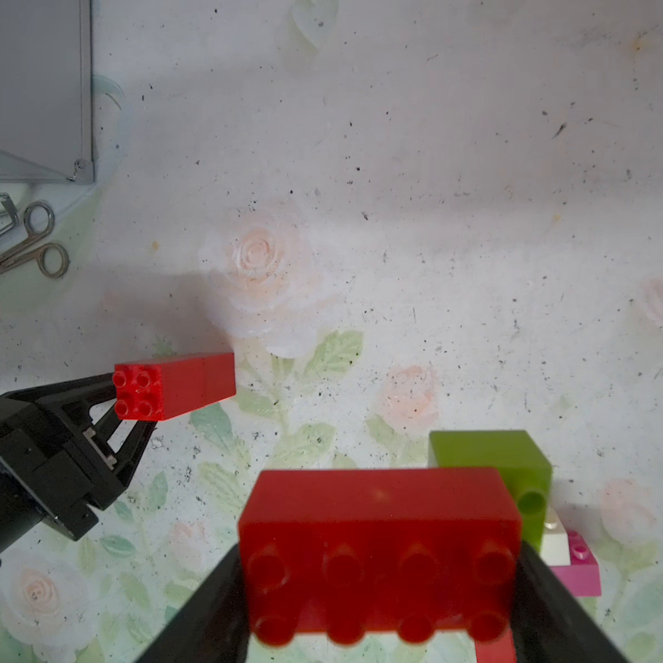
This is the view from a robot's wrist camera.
If someone said the long red lego brick at (371, 548) is to the right of the lime-green plastic brick at (503, 450) in this photo, would they be right? -> no
With only rightward moves allowed in the camera's view, which of the lime-green plastic brick at (503, 450) or the long red lego brick at (371, 548) should be moved to close the gap between them? -> the long red lego brick
